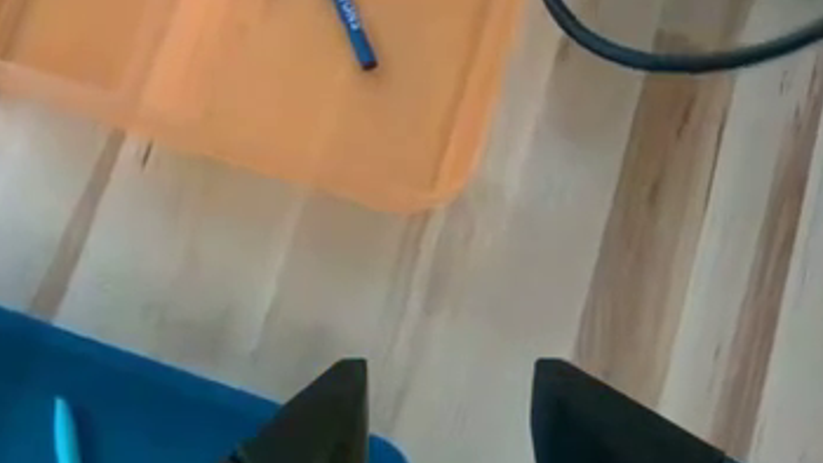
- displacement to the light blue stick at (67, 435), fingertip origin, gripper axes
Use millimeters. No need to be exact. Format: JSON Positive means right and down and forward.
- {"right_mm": -148, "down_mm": 121, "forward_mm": 179}
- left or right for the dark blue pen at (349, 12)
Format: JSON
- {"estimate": "left"}
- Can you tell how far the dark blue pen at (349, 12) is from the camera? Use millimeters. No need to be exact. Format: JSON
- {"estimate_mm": 359}
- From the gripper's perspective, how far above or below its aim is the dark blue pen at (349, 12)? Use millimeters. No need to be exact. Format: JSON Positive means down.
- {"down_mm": -45}
